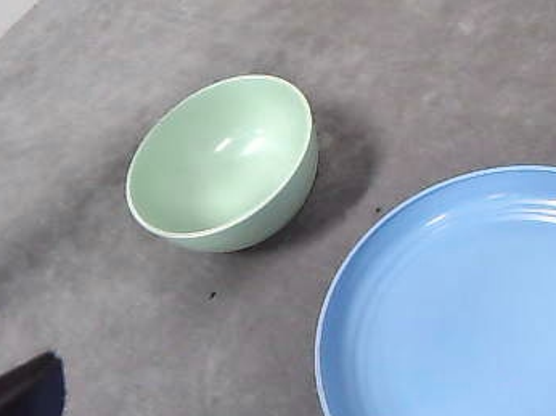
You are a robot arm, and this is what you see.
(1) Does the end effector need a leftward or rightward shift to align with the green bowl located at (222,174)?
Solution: With respect to the fingers, the green bowl located at (222,174) is located on the left.
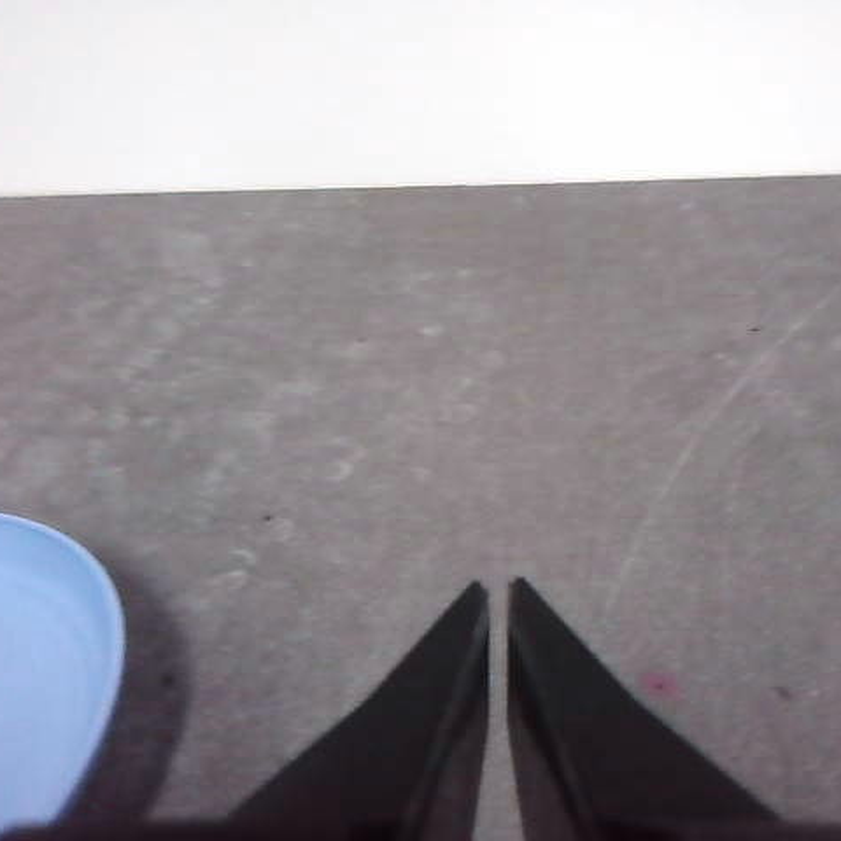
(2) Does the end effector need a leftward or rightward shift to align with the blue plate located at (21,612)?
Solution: With respect to the fingers, the blue plate located at (21,612) is located on the left.
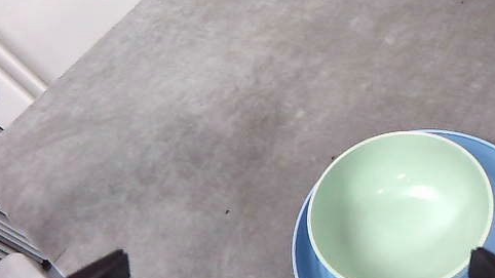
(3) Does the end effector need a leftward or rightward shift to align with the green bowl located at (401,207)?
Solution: With respect to the fingers, the green bowl located at (401,207) is located on the right.
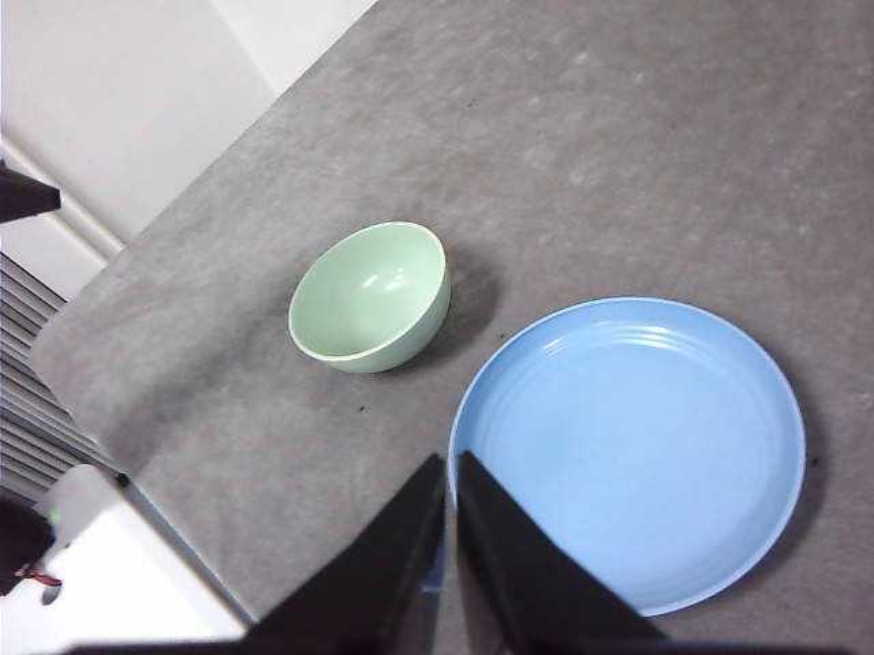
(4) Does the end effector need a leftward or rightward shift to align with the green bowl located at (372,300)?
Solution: With respect to the fingers, the green bowl located at (372,300) is located on the left.
